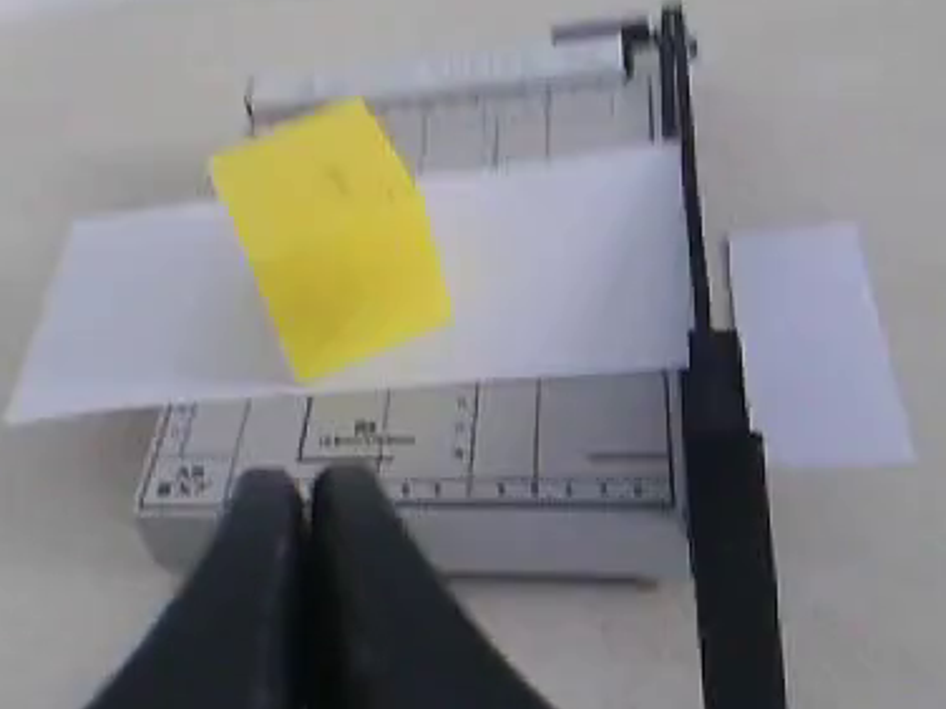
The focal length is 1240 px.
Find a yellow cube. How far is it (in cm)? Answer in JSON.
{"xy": [323, 199], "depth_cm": 40.0}
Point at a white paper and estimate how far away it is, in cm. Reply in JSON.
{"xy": [821, 383], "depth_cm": 41.7}
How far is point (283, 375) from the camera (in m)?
0.43
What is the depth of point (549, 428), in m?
0.39
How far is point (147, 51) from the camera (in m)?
0.69
